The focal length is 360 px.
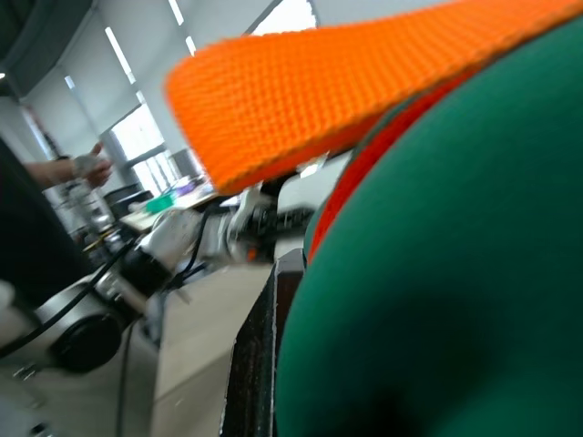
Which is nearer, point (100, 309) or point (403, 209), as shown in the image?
point (403, 209)

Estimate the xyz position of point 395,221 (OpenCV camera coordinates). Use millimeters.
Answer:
(16, 1, 54)

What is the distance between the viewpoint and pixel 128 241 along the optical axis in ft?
1.24

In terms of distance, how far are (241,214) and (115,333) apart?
170 mm

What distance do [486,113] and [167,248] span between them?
0.36 m

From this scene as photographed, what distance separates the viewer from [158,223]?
0.39 metres

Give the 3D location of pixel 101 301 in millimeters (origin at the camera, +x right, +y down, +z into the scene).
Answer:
(-179, 81, 346)

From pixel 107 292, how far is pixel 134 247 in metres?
0.05

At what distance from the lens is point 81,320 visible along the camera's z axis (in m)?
0.33

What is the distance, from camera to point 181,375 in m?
0.45

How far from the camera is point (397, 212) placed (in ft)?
0.18

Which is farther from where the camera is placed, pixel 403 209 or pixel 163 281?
pixel 163 281

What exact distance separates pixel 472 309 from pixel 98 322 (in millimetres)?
358

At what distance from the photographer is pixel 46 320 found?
0.32 meters

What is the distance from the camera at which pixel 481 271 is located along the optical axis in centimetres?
5.3

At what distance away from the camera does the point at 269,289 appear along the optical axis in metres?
0.08
